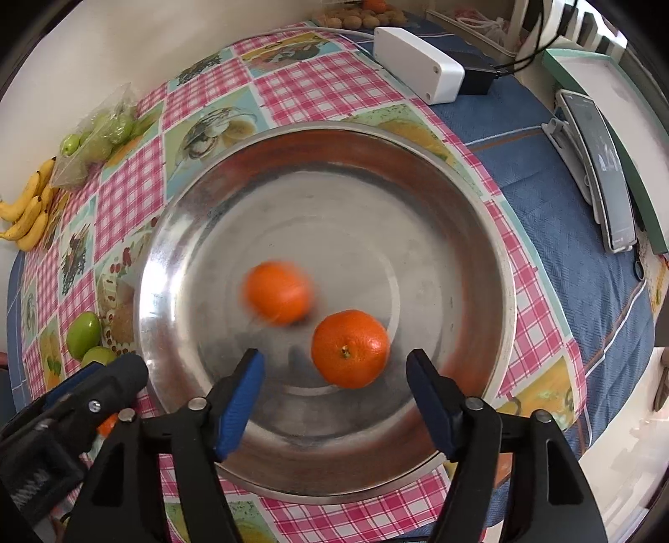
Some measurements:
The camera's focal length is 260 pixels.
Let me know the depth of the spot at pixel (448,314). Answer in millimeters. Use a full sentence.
Measured from the camera, the spot at pixel (448,314) is 144 mm away.
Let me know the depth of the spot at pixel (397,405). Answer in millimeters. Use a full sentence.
Measured from the camera, the spot at pixel (397,405) is 138 mm away.
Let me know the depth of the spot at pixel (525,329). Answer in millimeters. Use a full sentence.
Measured from the camera, the spot at pixel (525,329) is 137 mm away.
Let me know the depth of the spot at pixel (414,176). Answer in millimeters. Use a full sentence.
Measured from the camera, the spot at pixel (414,176) is 146 mm away.
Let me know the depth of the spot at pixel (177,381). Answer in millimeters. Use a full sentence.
Measured from the camera, the spot at pixel (177,381) is 140 mm away.
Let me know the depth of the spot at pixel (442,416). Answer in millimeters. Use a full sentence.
Measured from the camera, the spot at pixel (442,416) is 70 mm away.
